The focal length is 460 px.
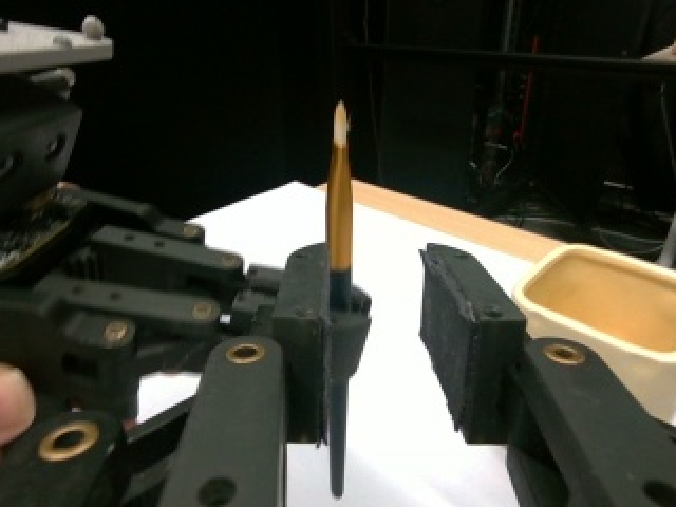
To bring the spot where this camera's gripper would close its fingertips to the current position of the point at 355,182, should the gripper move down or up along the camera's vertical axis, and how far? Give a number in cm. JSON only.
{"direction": "up", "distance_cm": 12.0}

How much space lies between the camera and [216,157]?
146.4cm

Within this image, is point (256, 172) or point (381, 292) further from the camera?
point (256, 172)

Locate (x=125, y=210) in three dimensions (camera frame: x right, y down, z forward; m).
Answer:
(-0.072, -0.015, 0.156)

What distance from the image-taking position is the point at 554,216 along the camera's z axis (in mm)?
1997

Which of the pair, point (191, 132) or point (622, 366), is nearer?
point (622, 366)

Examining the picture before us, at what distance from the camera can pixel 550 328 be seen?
218mm

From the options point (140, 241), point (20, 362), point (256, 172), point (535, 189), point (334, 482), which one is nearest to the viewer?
point (20, 362)

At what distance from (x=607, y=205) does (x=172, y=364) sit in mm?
2265

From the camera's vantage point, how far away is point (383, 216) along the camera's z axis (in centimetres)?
58.1

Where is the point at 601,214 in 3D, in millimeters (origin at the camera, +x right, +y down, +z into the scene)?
(1144, -170, 1988)

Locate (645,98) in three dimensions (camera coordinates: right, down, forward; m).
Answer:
(1.157, -0.585, 1.715)

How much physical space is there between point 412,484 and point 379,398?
68 millimetres

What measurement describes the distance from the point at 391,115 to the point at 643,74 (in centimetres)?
85.5

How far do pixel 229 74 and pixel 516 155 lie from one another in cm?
129.8

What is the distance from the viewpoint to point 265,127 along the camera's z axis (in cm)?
160.0

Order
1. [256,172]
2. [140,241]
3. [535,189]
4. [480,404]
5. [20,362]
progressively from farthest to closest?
[535,189]
[256,172]
[140,241]
[20,362]
[480,404]

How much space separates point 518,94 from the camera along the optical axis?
1953mm

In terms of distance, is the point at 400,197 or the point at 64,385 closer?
the point at 64,385

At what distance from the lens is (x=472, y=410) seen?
71mm

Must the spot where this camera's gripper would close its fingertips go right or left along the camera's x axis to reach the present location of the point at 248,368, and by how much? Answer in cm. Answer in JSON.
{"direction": "left", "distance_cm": 2.1}

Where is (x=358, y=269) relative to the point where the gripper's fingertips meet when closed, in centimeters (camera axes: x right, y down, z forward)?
(1.2, 1.0, 36.0)

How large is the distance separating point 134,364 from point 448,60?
1272 millimetres

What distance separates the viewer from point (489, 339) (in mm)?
69

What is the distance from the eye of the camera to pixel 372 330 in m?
0.386

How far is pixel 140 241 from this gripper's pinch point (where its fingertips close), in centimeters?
8.1

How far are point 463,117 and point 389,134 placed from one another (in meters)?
0.267
